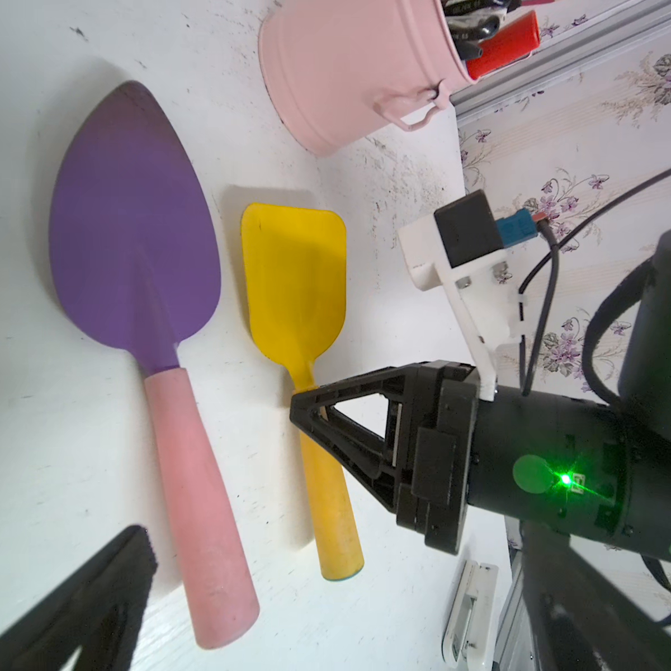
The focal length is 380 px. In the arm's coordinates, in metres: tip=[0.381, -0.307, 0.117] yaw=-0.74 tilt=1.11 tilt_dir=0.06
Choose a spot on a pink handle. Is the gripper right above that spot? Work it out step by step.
Pink handle: pixel (200, 509)
Where the gripper would land: (135, 496)
Offset right in the image ~ 0.016 m
Offset up in the image ~ -0.004 m
Image right, in the arm's axes = (cos(yaw), sin(yaw)) = (cos(-0.74), sin(-0.74)) = (0.738, -0.674)
Image up, in the arm's axes = (-sin(yaw), cos(yaw)) = (0.674, 0.738)
Move = offset right * image right + offset up * image up = 0.016 * (0.738, -0.674) + (-0.004) * (0.674, 0.738) = (0.009, -0.014) m
New position = tip + move = (0.381, -0.307) + (0.009, -0.014) = (0.390, -0.321) m
Length of the move = sqrt(0.009**2 + (-0.014)**2) = 0.017 m
Lined up (within 0.02 m)? 0.017 < 0.02, so yes
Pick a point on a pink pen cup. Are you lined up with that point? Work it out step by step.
Pink pen cup: pixel (338, 76)
Where the gripper would land: (135, 496)
Offset right in the image ~ 0.067 m
Offset up in the image ~ 0.219 m
Image right, in the arm's axes = (cos(yaw), sin(yaw)) = (cos(-0.74), sin(-0.74)) = (0.738, -0.674)
Image up, in the arm's axes = (-sin(yaw), cos(yaw)) = (0.674, 0.738)
Move = offset right * image right + offset up * image up = 0.067 * (0.738, -0.674) + 0.219 * (0.674, 0.738) = (0.197, 0.116) m
New position = tip + move = (0.381, -0.307) + (0.197, 0.116) = (0.578, -0.191) m
Length of the move = sqrt(0.197**2 + 0.116**2) = 0.229 m
Lined up (within 0.02 m)? 0.229 >= 0.02, so no
